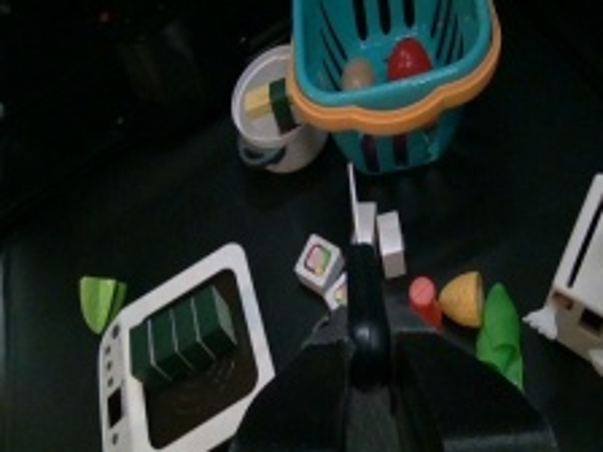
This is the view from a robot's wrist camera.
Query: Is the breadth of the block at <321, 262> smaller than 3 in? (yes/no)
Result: Yes
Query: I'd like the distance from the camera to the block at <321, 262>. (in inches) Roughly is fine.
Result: 17 in
